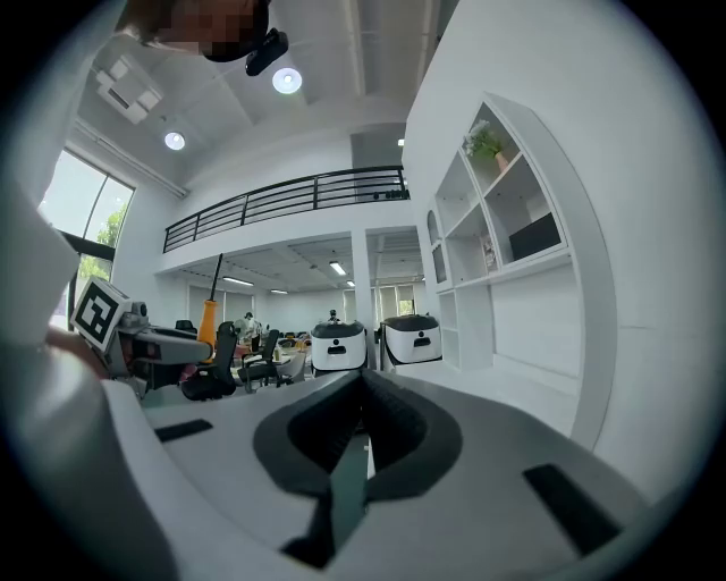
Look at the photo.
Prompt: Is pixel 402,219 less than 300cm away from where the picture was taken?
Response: yes

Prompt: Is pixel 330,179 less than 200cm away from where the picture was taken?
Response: no

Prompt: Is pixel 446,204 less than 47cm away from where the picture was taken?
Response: no

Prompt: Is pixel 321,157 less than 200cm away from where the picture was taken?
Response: no

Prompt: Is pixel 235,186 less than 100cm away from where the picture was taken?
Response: no

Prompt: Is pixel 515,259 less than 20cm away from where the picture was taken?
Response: no

